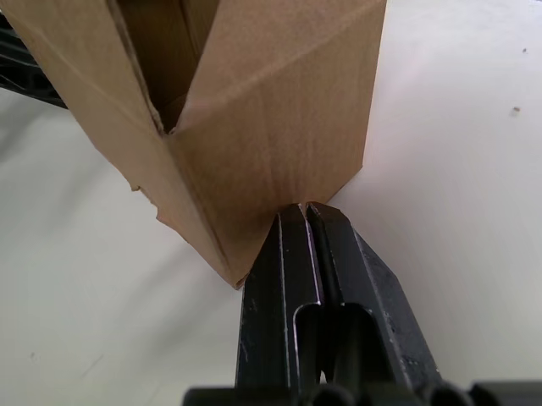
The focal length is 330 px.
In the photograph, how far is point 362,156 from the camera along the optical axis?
116 mm

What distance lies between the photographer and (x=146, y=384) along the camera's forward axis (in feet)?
0.305

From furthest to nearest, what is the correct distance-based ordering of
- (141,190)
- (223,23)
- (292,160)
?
(141,190), (292,160), (223,23)

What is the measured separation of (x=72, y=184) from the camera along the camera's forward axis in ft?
0.452

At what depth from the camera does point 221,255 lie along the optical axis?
87 millimetres

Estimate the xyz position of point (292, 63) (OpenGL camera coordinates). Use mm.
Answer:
(4, 28, -67)

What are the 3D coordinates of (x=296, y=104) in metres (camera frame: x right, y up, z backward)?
(0.006, 0.021, -0.074)

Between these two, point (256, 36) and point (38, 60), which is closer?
point (256, 36)

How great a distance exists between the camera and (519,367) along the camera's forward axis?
81 millimetres

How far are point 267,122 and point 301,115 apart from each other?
1.1 cm

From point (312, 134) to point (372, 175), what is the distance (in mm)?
42

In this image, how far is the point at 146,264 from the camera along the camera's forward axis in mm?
114

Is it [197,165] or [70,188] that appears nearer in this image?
[197,165]

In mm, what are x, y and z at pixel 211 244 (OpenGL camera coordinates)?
(-15, -11, -83)

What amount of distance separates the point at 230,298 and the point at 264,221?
0.030 m

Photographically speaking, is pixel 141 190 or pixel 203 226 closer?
pixel 203 226

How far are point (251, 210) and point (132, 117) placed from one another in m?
0.034

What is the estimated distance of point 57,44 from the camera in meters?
0.081

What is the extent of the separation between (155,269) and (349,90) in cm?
8.3

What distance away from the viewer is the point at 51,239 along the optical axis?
125 mm

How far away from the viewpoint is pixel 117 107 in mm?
68

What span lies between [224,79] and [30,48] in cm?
8.4

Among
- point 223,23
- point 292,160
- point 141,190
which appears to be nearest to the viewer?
point 223,23
